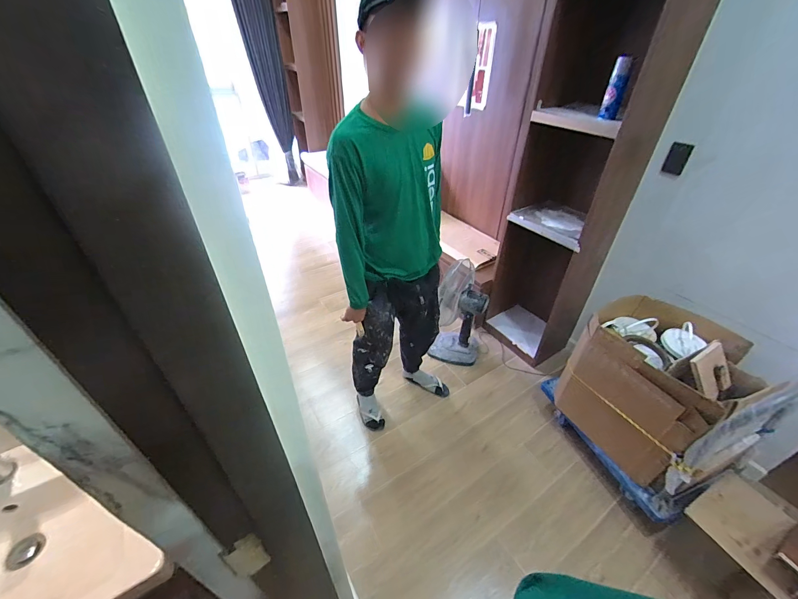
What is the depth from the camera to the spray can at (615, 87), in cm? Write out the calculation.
Opposite edges: (627, 55), (605, 120)
Physical span across the view ≈ 24.2 cm
Span in the image = sqrt((627 - 605)^2 + (120 - 55)^2) = 69 px
Focal length ≈ 340 px
Depth = focal length * physical span / span in the image = 340 * 24.2 / 69 = 119.2 cm
